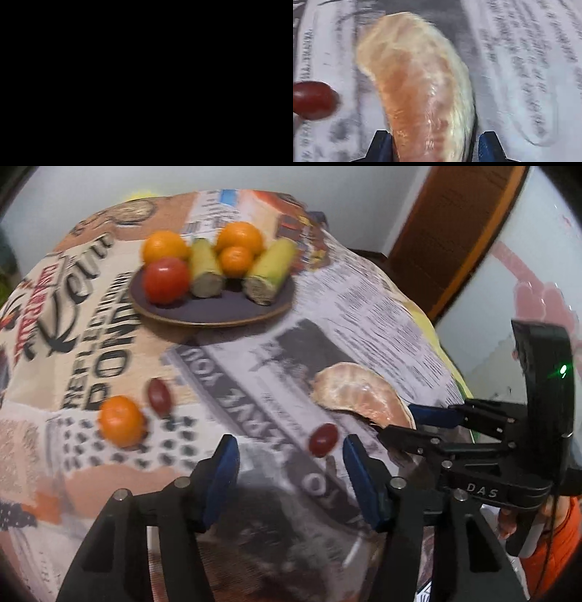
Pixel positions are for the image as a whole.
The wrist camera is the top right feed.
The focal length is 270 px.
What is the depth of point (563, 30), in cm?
13.9
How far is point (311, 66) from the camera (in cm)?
15.4
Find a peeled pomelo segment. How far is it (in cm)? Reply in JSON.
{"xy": [423, 103], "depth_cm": 11.5}
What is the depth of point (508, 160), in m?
0.094
